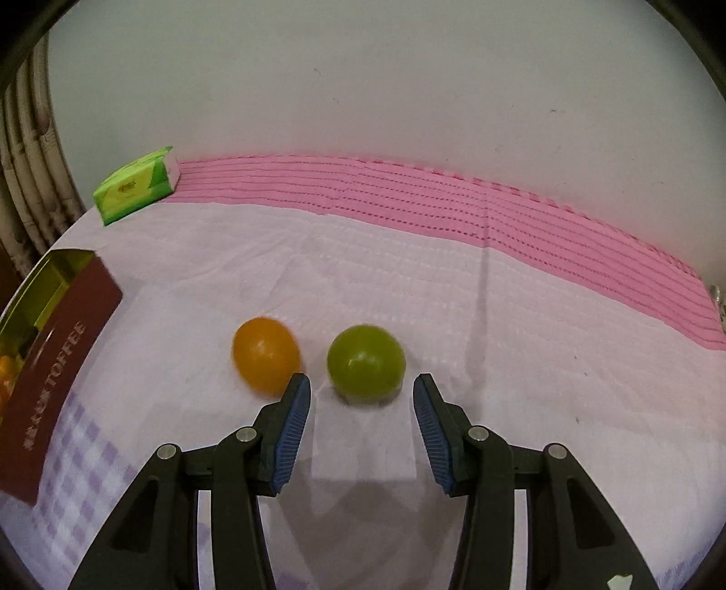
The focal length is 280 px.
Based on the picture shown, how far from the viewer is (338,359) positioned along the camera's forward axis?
0.121 meters

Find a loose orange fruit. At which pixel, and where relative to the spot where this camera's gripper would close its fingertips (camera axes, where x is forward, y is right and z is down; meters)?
[266,359], offset (-0.009, -0.045, -0.013)

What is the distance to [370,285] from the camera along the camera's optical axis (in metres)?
0.187

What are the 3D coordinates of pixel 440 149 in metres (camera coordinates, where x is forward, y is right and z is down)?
(0.297, 0.095, -0.194)

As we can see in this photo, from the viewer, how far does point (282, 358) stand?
0.123 meters

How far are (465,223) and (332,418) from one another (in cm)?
20.0

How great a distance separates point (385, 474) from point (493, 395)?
2.76 inches

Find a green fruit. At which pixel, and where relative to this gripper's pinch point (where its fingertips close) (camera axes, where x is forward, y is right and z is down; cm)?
[365, 361], offset (-1.2, 0.0, -1.3)

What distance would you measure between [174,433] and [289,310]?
4.11 inches

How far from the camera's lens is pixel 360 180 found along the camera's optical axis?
29.1 centimetres

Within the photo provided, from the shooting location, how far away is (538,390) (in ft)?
0.437

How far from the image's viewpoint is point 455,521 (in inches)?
3.66

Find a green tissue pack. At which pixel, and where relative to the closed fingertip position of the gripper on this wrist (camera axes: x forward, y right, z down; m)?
(136, 186), offset (0.143, -0.322, -0.207)

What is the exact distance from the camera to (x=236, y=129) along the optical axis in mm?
344

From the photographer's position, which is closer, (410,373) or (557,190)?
(410,373)

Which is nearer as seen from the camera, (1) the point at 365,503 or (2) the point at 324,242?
(1) the point at 365,503

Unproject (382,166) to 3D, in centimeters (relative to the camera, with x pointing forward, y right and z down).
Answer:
(31.7, 2.4, -17.5)

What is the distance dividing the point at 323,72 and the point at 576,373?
403 millimetres

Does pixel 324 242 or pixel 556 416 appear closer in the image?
pixel 556 416

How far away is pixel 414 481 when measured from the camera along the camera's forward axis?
108mm
